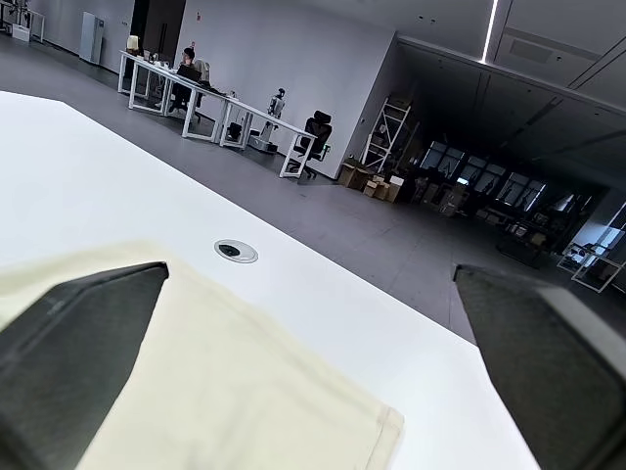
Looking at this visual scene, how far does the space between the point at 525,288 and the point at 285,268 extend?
0.349 m

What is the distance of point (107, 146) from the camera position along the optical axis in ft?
1.842

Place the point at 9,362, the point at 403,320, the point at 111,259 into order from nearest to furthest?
the point at 9,362
the point at 111,259
the point at 403,320

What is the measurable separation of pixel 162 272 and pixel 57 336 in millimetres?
42

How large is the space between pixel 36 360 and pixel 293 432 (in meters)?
0.193

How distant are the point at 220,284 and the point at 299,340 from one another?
0.344 ft

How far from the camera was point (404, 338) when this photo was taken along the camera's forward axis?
0.360 m

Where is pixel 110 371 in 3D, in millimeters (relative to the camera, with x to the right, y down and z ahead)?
(-47, 28, 69)

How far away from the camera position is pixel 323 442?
0.681 feet

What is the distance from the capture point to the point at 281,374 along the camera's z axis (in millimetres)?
244

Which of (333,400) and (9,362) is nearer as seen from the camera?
(9,362)

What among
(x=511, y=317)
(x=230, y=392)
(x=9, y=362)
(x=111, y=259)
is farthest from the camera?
(x=111, y=259)

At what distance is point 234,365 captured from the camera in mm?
235

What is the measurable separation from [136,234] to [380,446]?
32.5 centimetres

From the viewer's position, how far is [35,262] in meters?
0.248

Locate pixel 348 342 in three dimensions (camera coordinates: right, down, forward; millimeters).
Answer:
(39, 97, 316)

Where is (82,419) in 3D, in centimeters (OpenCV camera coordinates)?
(-4.6, 3.3, 5.9)

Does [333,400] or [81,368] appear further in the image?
[333,400]

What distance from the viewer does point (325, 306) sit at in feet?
1.178

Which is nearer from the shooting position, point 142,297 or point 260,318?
point 142,297

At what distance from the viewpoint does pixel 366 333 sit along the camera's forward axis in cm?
34.0

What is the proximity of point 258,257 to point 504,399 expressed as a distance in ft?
1.166

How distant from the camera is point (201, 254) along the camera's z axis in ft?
1.178
